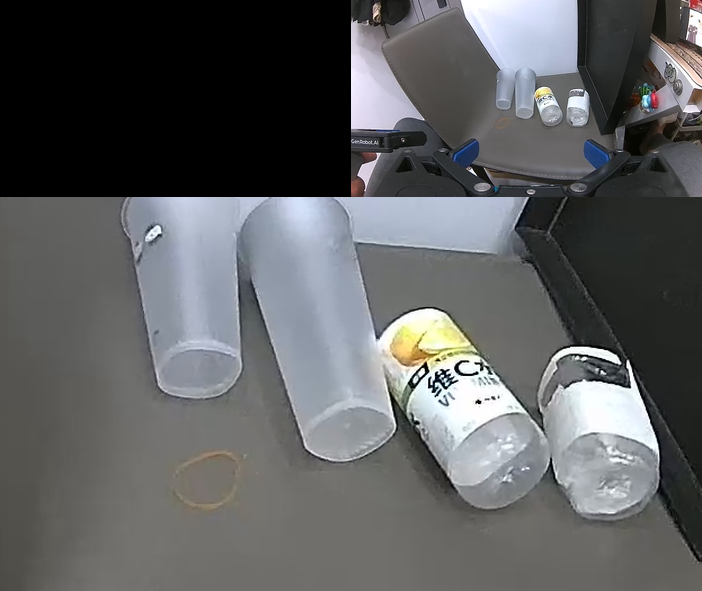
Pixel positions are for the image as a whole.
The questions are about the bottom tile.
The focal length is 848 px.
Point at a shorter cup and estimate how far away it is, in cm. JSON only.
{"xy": [190, 286], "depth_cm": 51.6}
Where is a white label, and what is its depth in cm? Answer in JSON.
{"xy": [598, 421], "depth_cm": 47.9}
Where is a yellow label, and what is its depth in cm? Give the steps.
Pixel: (458, 404)
Edge pixels: (401, 409), (475, 352)
Span in the image = √((475 − 401)² + (409 − 352)²) = 93 px
Physical span ≈ 5.7 cm
Distance = focal length × physical span ÷ span in the image = 848 × 5.7 ÷ 93 = 52.0 cm
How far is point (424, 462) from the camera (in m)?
0.515
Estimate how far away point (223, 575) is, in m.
0.436
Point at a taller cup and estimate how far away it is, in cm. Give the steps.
Pixel: (317, 325)
Edge pixels: (269, 337), (370, 314)
Span in the image = √((370 − 269)² + (337 − 314)²) = 104 px
Physical span ≈ 6.6 cm
Distance = focal length × physical span ÷ span in the image = 848 × 6.6 ÷ 104 = 53.8 cm
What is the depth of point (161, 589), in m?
0.422
